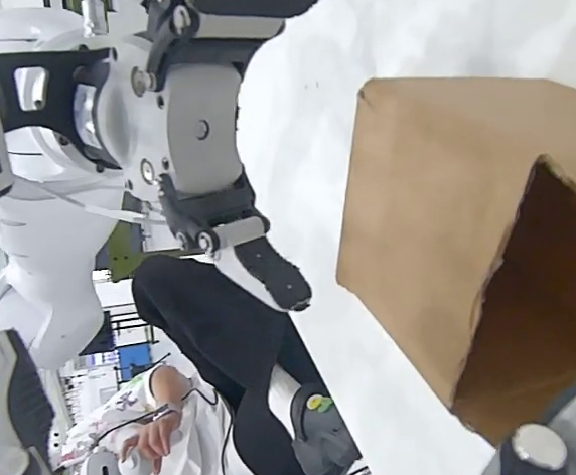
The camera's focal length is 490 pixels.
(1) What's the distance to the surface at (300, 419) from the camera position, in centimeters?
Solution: 64.3
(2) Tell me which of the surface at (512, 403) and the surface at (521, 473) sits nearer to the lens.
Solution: surface at (521, 473)
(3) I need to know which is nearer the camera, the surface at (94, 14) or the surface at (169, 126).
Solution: surface at (169, 126)
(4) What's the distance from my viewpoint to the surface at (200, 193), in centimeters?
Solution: 22.5
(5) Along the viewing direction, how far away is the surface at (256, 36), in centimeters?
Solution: 19.3
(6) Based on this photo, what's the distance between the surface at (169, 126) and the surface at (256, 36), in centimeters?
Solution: 5.0
